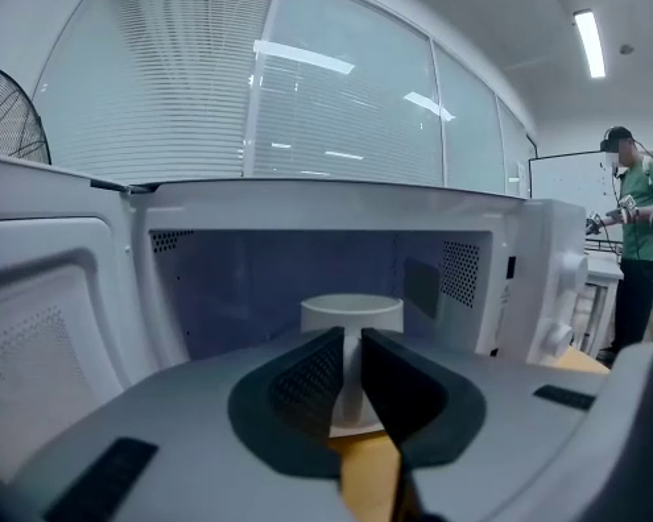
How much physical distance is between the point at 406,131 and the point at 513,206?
1.000 m

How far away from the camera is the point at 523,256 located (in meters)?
0.137

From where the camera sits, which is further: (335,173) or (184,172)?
(335,173)

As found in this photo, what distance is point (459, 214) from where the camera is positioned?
0.432ft

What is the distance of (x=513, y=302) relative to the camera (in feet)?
0.488

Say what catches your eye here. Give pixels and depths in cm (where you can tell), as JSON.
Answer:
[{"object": "white cup", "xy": [352, 318], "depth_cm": 12.9}, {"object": "person", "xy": [636, 247]}]

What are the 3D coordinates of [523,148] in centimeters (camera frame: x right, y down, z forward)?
(252.4, -139.2, 159.1)

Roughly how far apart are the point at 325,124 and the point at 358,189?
0.776 m

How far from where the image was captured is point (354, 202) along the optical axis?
125 mm

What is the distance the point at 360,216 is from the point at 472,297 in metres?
0.151

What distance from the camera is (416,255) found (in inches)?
11.73

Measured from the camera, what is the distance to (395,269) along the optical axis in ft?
1.273

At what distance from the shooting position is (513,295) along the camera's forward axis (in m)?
0.149

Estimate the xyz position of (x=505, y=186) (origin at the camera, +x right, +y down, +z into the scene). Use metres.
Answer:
(1.771, -0.696, 1.425)

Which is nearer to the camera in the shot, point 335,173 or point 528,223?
point 528,223

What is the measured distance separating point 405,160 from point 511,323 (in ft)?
3.181

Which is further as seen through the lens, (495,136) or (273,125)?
(495,136)

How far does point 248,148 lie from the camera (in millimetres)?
620
